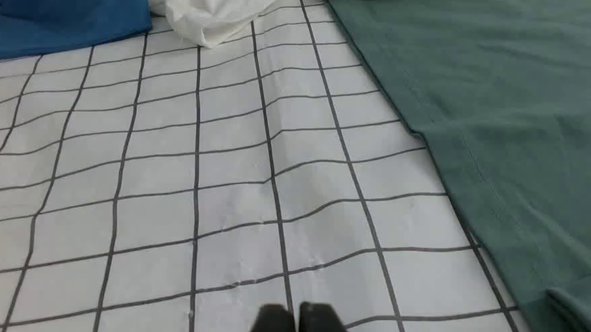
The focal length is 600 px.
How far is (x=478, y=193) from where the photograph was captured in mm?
324

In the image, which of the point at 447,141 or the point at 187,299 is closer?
the point at 187,299

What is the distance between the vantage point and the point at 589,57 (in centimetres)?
41.4

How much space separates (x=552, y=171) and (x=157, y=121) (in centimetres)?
25.9

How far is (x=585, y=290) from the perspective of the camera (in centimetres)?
26.2

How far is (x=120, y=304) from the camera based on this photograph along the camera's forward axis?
0.298 m

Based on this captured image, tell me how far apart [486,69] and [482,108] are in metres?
0.049

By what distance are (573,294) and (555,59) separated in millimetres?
209

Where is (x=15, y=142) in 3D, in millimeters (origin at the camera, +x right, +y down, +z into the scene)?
(-202, -17, 435)

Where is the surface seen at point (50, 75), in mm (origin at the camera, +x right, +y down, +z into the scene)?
(-207, -76, 513)

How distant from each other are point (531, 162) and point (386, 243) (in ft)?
0.332

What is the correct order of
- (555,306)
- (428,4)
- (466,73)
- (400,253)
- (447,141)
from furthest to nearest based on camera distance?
(428,4) → (466,73) → (447,141) → (400,253) → (555,306)

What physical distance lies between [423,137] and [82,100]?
0.266 meters

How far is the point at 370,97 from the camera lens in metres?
0.416

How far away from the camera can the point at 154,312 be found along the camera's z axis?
0.290 meters

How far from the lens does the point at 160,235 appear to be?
1.089ft

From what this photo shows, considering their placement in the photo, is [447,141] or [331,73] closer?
[447,141]

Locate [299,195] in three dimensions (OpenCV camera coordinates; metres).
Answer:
(0.002, 0.017, 0.339)

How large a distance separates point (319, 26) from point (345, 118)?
144 mm

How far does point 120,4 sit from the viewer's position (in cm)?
55.6

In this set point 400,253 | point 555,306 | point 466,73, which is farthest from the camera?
point 466,73

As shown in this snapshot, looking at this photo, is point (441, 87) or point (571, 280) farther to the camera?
point (441, 87)

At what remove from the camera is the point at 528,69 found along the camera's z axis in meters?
0.413
